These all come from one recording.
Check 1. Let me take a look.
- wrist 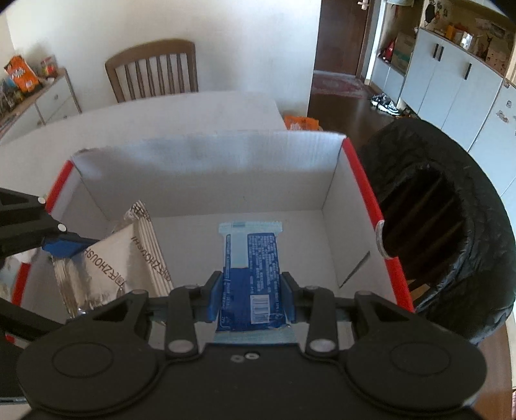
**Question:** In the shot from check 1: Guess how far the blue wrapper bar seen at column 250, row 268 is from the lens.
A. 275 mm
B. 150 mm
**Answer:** B. 150 mm

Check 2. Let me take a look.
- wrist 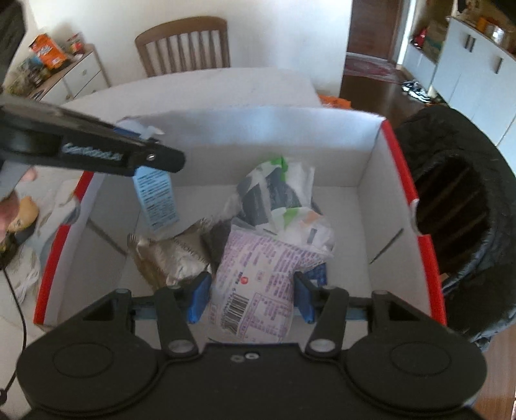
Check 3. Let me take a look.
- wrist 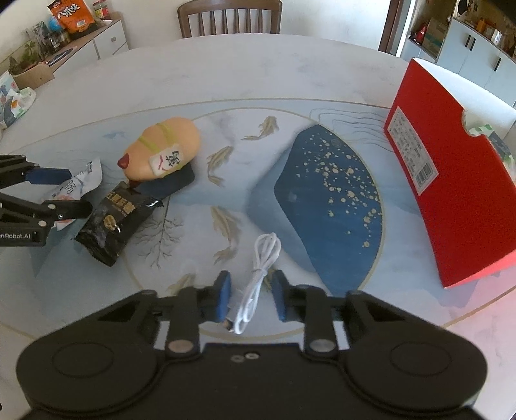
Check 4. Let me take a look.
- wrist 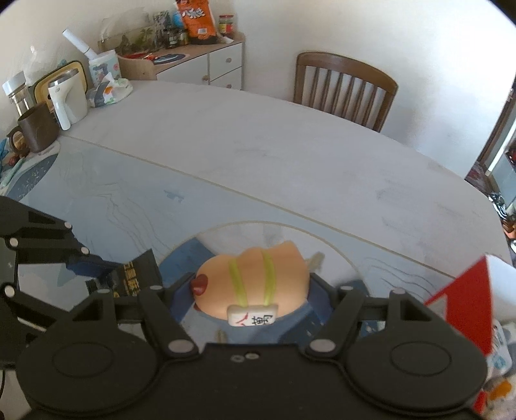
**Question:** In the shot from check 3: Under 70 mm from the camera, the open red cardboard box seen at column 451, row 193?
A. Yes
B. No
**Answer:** B. No

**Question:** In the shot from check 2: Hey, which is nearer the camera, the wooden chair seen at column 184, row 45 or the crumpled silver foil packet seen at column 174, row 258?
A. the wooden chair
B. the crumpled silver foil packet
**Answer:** B. the crumpled silver foil packet

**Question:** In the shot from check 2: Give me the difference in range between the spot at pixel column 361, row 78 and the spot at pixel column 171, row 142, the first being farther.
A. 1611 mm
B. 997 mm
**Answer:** A. 1611 mm

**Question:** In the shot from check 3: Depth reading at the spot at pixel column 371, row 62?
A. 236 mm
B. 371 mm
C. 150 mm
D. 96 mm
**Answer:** B. 371 mm

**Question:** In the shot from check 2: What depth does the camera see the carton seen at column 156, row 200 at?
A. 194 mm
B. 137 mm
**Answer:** A. 194 mm

